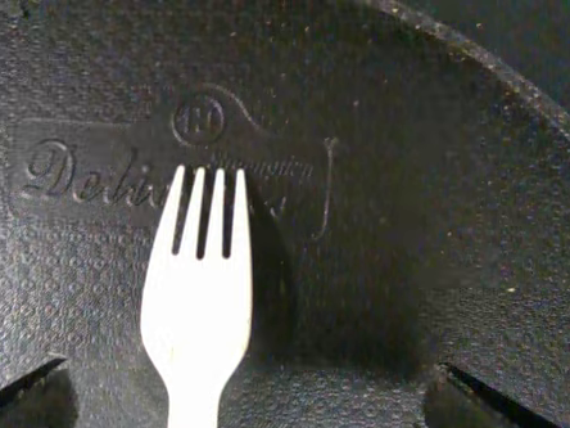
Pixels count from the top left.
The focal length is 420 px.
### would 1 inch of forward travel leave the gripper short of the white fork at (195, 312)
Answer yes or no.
No.

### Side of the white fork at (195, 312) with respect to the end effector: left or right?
Left.

